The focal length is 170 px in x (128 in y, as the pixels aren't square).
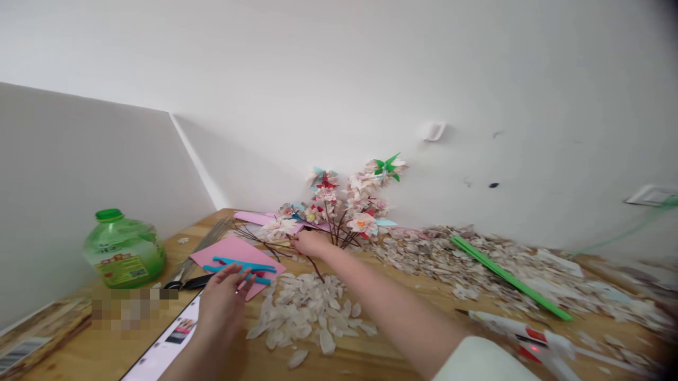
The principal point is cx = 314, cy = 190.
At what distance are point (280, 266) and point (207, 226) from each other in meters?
0.31

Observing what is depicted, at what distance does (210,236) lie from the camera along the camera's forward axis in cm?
49.4

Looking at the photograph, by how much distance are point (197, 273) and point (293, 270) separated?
0.676 feet

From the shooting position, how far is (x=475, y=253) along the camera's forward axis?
47.5 centimetres

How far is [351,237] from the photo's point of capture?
45.7 cm

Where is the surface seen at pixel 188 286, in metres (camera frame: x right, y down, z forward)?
(-0.249, 0.250, 0.331)

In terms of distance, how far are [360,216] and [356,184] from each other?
113 mm

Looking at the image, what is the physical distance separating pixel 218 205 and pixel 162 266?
333 millimetres

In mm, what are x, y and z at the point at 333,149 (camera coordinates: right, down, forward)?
(150, -443, 1377)

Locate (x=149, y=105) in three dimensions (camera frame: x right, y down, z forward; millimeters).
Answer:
(-644, -439, 656)

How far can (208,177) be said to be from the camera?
622 millimetres

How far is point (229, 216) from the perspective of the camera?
0.61m

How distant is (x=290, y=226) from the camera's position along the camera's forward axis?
0.40m

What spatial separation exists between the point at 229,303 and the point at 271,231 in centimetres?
18.2

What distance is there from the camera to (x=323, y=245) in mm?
318

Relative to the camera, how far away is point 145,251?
311mm

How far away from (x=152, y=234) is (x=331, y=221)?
1.356ft

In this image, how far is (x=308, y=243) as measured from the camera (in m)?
0.33
